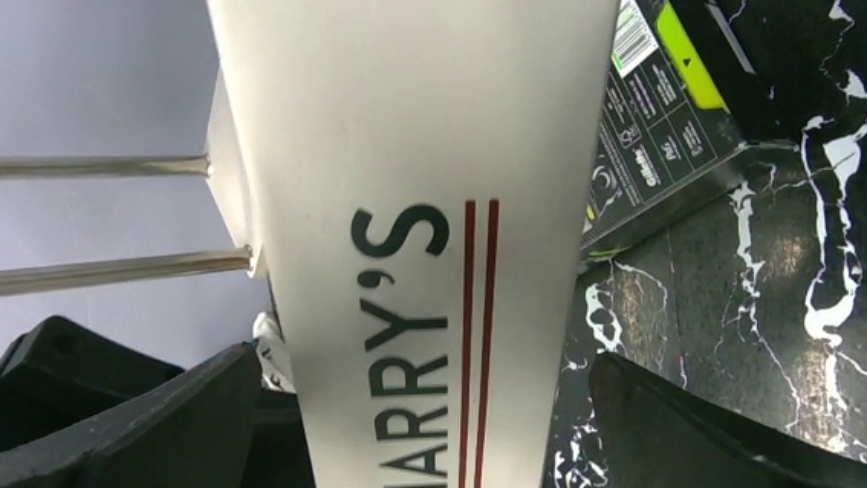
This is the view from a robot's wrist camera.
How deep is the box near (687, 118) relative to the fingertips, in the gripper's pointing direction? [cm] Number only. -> 14.5
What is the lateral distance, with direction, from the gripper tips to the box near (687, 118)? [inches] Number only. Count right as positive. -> 4.6
